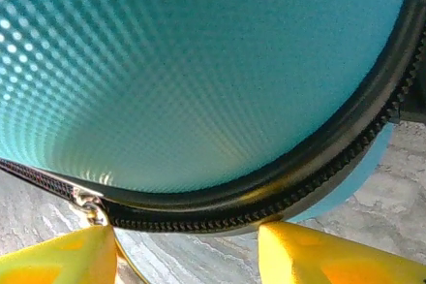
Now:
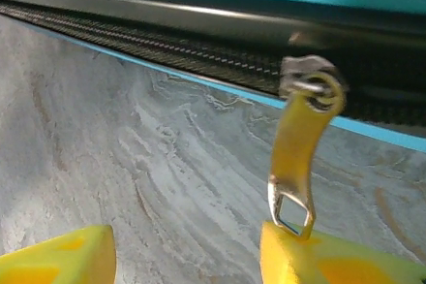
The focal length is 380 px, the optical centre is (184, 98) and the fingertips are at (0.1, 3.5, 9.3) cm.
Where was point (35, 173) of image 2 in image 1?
out of view
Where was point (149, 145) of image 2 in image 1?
[70, 223]
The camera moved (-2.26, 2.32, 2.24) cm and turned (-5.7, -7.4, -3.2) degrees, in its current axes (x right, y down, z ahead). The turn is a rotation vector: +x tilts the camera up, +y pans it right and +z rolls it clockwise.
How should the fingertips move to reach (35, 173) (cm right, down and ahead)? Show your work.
Same point in image 1: out of view, so can't triangulate
Estimated depth ≈ 30.5 cm
Right of the camera ≈ -12.1 cm
Down from the camera ≈ 6.1 cm
Offset = (right, down, depth) - fingertips = (-12.1, 6.1, 30.5) - (0.1, 3.5, 9.3) = (-12.2, 2.6, 21.2) cm
Between the fingers? no
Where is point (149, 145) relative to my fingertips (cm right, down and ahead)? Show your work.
Same point in image 1: (70, 223)
Lens distortion: small
With the camera's turn undone = (70, 223) rotated by (5.7, 7.4, 3.2) degrees = (119, 174)
Disparity in x = 119 - 149 = -30 px
Pixels from centre = 119 - 184 = -65 px
Depth = (focal length · move right - pixels from centre · move ahead) / disparity = (380 · (-2.26) - (-65) · 2.24) / (-30) = (-858.8 - (-145.6)) / (-30) = -713.2 / (-30) = 23.8 cm
Right of the camera = (x - centre x) · depth / focal length = (149 - 184) · 23.8 / 380 = -2.2 cm
Down from the camera = (y - centre y) · depth / focal length = (145 - 98) · 23.8 / 380 = 2.9 cm
Offset = (right, down, depth) - fingertips = (-2.2, 2.9, 23.8) - (0.1, 3.5, 9.3) = (-2.3, -0.6, 14.5) cm
Between the fingers? no
